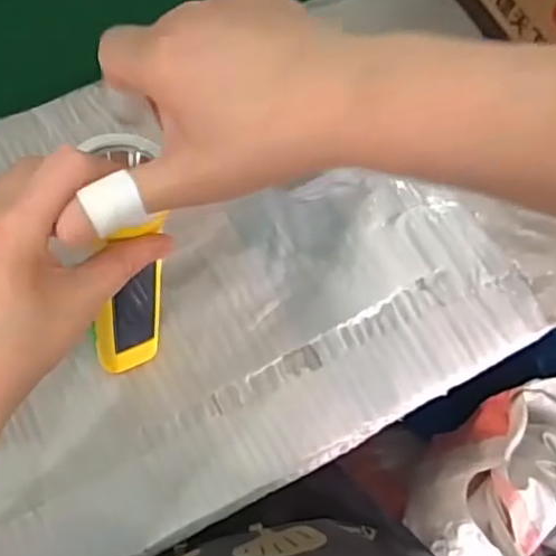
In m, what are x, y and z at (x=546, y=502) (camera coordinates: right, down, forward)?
(0.280, 0.247, 0.749)

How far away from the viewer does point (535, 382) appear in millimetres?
862

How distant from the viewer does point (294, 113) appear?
24.5 cm

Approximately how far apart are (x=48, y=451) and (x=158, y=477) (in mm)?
74

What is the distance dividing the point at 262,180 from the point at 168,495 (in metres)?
0.238

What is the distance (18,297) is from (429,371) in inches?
12.31

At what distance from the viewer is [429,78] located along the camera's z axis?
0.238 m

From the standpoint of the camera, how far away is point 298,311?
0.468 meters

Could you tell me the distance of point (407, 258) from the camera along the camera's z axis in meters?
0.506

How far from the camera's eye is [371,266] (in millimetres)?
495

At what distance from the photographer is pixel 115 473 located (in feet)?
1.282

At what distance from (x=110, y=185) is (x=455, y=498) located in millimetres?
582

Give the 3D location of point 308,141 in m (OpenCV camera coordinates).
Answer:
(0.009, -0.051, 0.247)

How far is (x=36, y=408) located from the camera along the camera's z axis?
397 mm

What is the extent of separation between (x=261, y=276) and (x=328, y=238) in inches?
2.46

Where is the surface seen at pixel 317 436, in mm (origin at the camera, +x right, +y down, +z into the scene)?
(22, 109, 435)

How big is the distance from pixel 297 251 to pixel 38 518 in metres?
0.264

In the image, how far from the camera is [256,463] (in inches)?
16.51

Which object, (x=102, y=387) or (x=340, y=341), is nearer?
(x=102, y=387)
